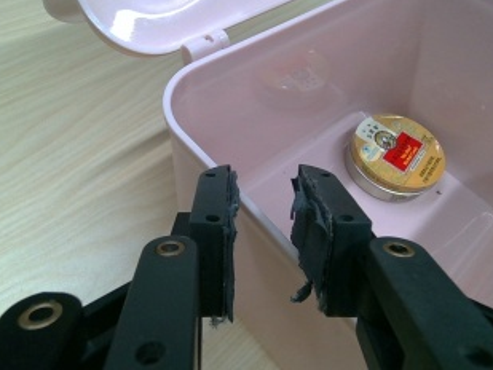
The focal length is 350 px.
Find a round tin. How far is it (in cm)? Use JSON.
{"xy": [394, 158], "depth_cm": 25.1}
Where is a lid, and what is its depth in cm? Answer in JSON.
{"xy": [147, 18], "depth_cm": 19.6}
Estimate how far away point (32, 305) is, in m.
0.06
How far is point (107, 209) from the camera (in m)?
0.24
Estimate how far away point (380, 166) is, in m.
0.25
